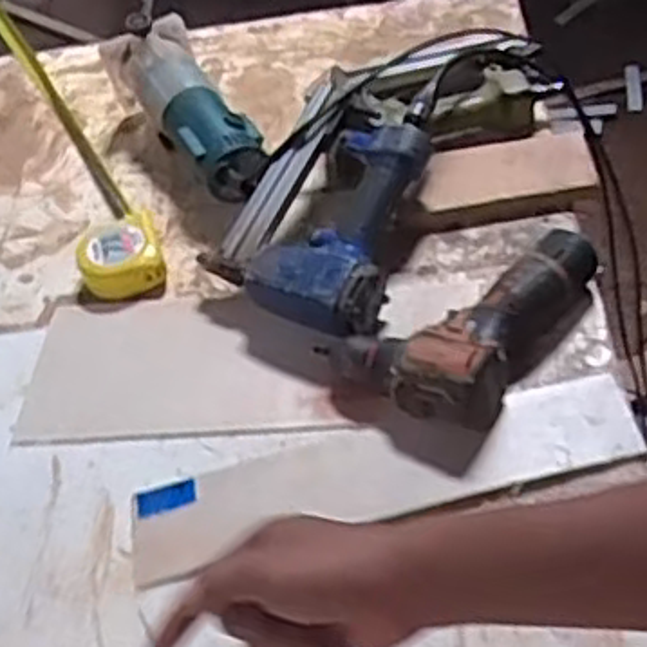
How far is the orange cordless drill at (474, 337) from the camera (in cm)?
81.0
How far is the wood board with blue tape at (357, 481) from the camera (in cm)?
74.5
